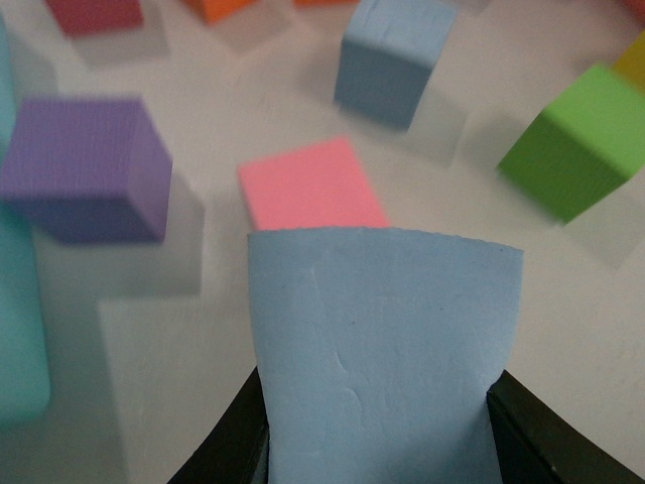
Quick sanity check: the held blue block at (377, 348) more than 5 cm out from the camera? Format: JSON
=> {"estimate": true}
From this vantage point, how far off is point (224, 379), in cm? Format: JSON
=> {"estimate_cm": 21.9}
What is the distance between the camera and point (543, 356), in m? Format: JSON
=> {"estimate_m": 0.239}
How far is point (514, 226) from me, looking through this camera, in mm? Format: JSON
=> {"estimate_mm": 269}
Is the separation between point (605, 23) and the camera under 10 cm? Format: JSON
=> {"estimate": false}
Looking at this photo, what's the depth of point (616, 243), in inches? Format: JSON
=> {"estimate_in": 10.7}
